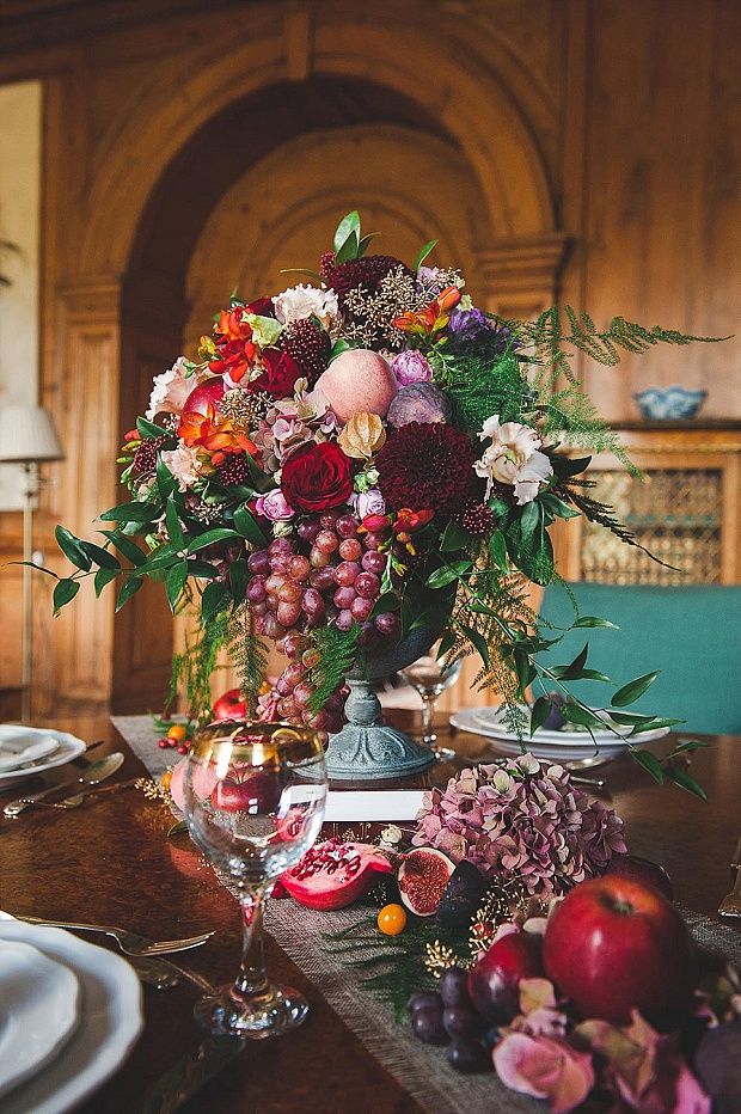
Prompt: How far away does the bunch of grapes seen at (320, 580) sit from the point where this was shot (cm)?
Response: I'd estimate 133 cm.

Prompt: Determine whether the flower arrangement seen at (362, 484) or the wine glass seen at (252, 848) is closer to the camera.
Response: The closer one is the wine glass.

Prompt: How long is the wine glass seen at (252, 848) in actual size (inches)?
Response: I'd put the wine glass seen at (252, 848) at 8 in.

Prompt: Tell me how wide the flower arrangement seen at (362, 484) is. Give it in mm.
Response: Somewhere near 602 mm.

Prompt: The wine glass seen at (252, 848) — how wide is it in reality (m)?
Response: About 0.07 m across.

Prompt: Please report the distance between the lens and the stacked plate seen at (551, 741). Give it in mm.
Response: Around 1629 mm.

